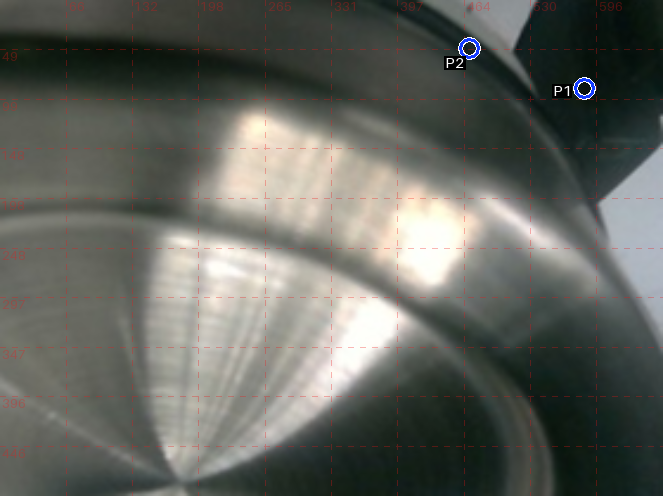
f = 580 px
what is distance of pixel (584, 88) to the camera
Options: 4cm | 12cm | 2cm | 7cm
7cm
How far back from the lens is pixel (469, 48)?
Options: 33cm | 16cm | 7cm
7cm
